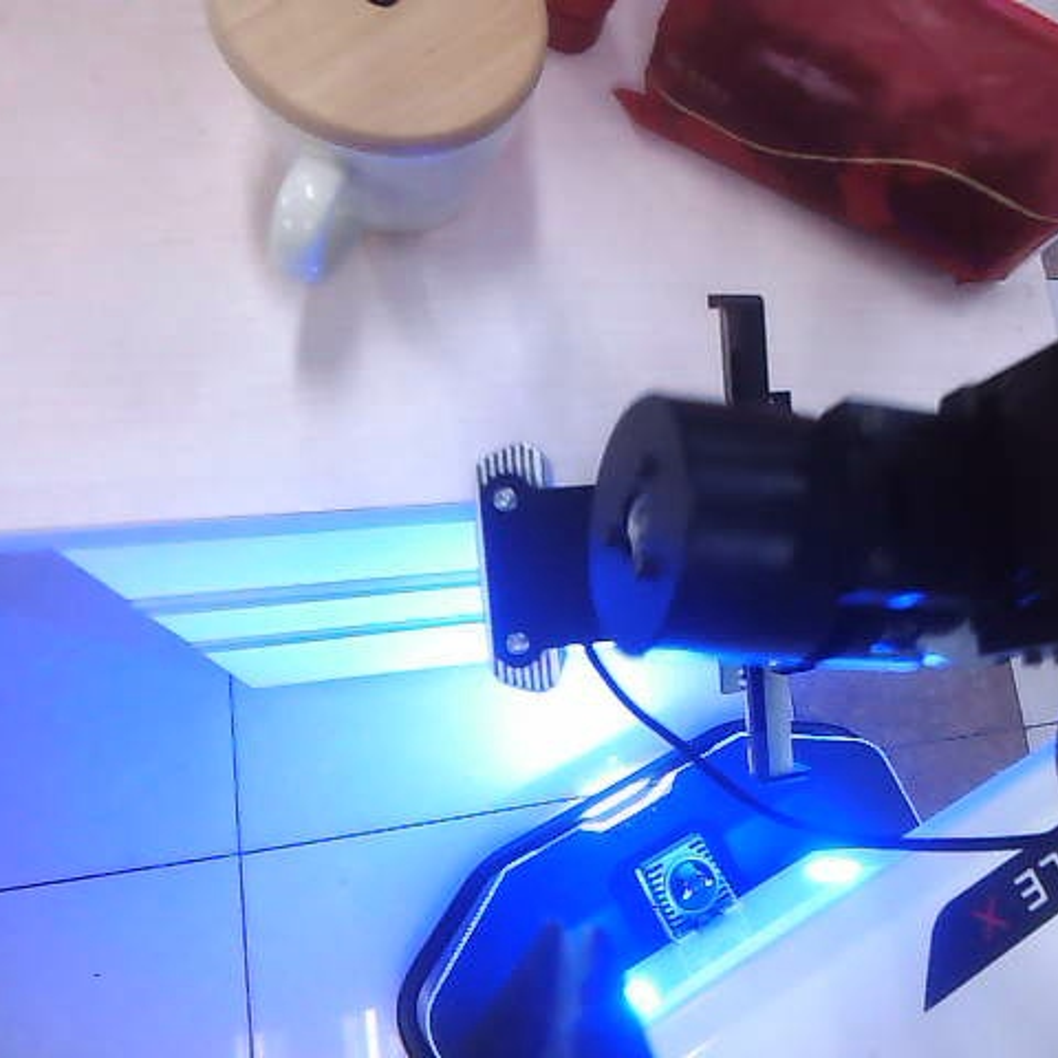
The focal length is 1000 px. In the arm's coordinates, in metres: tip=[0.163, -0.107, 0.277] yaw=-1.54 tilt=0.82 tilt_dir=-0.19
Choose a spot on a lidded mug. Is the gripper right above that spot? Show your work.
Lidded mug: pixel (378, 100)
Spot straight below the gripper: (430, 830)
Offset right in the image ≈ -0.045 m
Offset up in the image ≈ 0.221 m
Image right, in the arm's axes = (cos(yaw), sin(yaw)) = (cos(-1.54), sin(-1.54)) = (0.031, -1.000)
Image up, in the arm's axes = (-sin(yaw), cos(yaw)) = (1.000, 0.031)
Move = offset right × image right + offset up × image up = -0.045 × (0.031, -1.000) + 0.221 × (1.000, 0.031) = (0.220, 0.052) m
New position = tip + move = (0.163, -0.107) + (0.220, 0.052) = (0.383, -0.055) m
Length of the move = √(0.220² + 0.052²) = 0.226 m
Lined up (within 0.02 m)? 0.226 ≥ 0.02, so no
